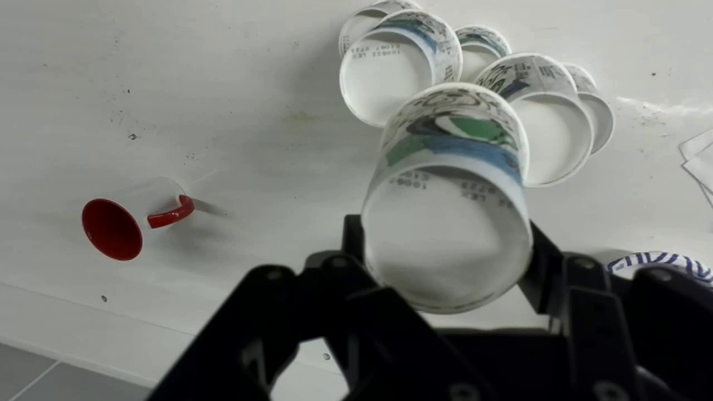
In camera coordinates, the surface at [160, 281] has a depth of 68.5 cm.
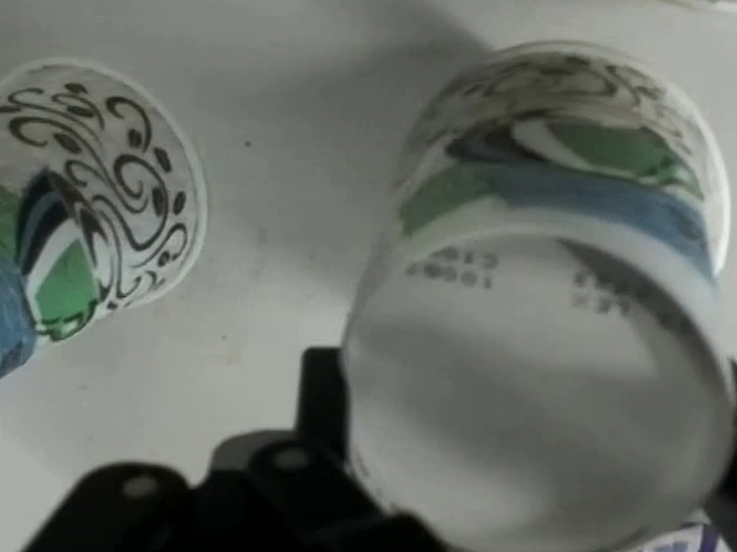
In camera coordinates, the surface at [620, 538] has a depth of 15.4 cm.
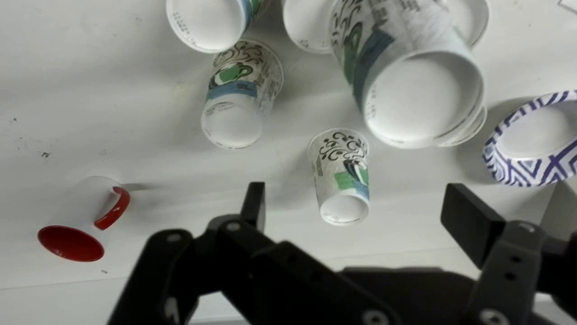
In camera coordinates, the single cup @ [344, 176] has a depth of 39.4 cm.
